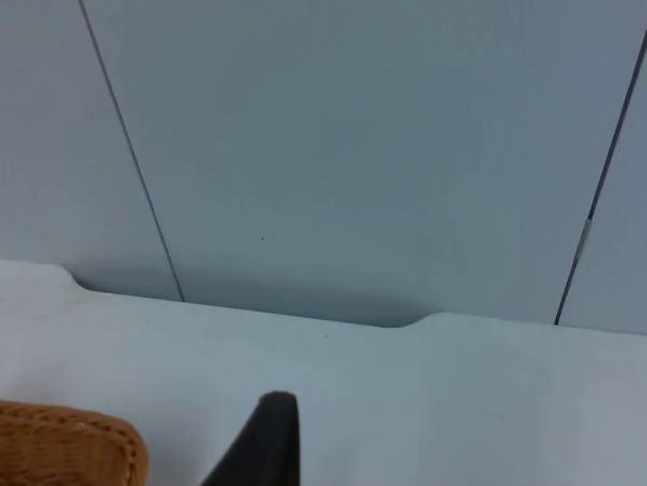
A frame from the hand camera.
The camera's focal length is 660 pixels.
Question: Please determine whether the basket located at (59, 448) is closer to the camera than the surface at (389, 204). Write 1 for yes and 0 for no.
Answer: 1

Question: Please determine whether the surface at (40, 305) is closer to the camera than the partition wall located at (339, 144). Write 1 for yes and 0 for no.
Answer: 0

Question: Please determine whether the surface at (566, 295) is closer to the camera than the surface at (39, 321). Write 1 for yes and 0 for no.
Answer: 1

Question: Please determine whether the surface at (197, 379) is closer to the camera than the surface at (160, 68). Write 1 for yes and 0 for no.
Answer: 0

